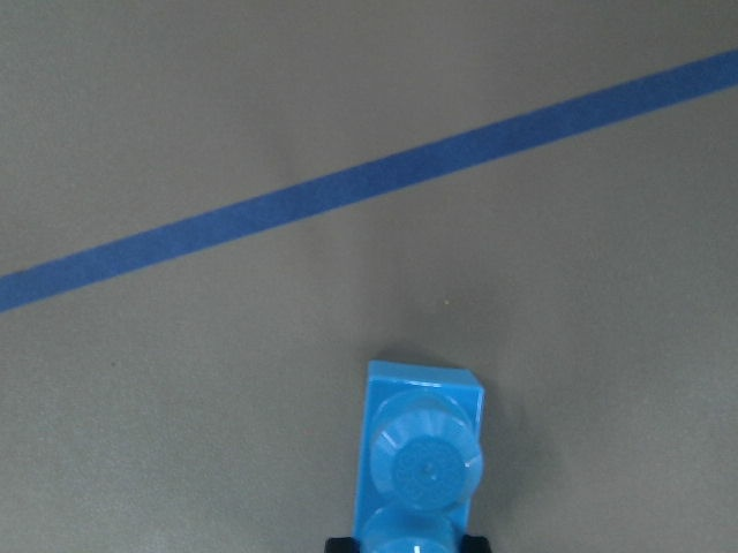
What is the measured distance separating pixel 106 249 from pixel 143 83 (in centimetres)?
4.9

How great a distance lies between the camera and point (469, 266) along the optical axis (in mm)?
159

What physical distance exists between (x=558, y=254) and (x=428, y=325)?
0.144 feet

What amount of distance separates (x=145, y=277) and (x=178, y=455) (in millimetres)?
56

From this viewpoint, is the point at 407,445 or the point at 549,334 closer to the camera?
the point at 407,445

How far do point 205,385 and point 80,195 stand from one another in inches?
2.65

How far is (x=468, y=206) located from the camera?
0.157m

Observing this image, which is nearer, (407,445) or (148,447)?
(407,445)

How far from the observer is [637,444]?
0.166 metres

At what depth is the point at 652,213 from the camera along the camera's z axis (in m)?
0.157

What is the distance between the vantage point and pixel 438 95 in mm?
153

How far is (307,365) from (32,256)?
0.288 feet

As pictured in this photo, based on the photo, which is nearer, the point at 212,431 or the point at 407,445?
the point at 407,445

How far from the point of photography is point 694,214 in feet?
0.516

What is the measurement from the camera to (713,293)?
0.160 meters

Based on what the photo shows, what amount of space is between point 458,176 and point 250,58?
68mm

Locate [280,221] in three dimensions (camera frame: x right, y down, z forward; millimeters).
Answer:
(-26, -17, 158)

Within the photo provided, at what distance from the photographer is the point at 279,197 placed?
0.157m

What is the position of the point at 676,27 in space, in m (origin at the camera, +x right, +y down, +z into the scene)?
(0.087, -0.072, 0.151)

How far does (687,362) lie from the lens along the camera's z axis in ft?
0.533

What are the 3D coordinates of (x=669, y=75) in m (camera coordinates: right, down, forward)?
(0.086, -0.059, 0.154)
